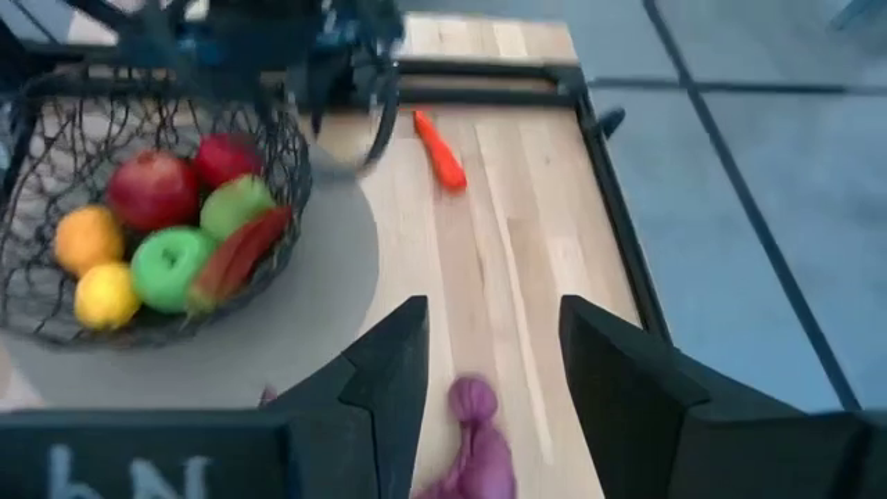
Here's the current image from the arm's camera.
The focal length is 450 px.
Straight-line distance, the yellow fruit at <106, 298> to the pepper at <223, 276>: 10.8 centimetres.
Width-wise, the pepper at <223, 276> comes in at 3.4 centimetres.
End to end, the pepper at <223, 276> spans about 12.2 centimetres.
